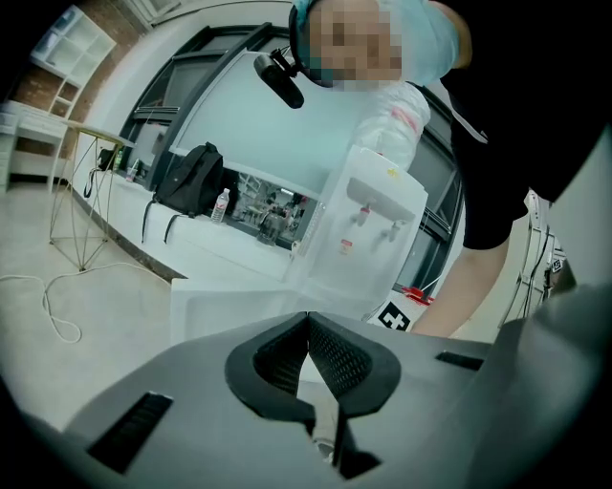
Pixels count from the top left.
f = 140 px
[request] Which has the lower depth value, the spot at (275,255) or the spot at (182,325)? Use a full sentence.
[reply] In the comparison between the spot at (275,255) and the spot at (182,325), the closer to the camera is the spot at (182,325).
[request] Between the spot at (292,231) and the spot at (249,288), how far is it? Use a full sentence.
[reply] Taking depth into account, the spot at (249,288) and the spot at (292,231) are 89.8cm apart.
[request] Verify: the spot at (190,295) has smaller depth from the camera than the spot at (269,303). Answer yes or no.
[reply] Yes
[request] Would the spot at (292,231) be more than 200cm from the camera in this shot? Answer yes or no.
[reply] No
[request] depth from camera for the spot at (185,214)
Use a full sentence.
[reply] The depth of the spot at (185,214) is 69.1cm.
